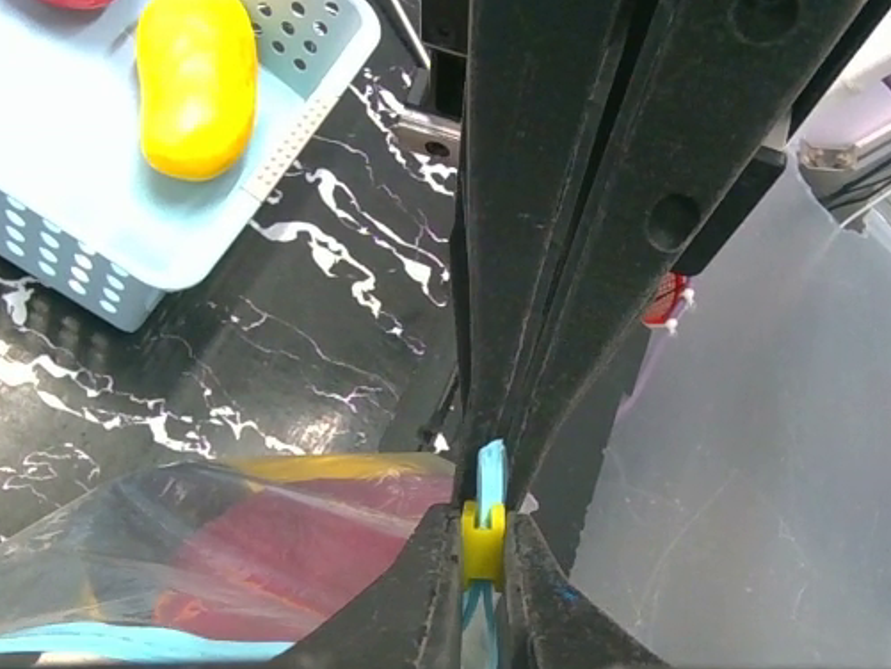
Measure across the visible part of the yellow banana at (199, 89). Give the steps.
Real span ≈ 5.8 cm
Edges: (139, 89), (258, 89)
Span in the image = 258 - 139 = 119 px
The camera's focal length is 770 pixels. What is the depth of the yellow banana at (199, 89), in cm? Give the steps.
Distance from the camera = focal length × real span / span in the image = 770 × 5.8 / 119 = 37.5 cm
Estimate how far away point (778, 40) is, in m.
0.099
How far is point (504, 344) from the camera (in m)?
0.135
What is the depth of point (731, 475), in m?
0.605
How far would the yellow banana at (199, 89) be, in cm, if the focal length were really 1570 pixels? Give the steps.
Distance from the camera = focal length × real span / span in the image = 1570 × 5.8 / 119 = 76.5 cm
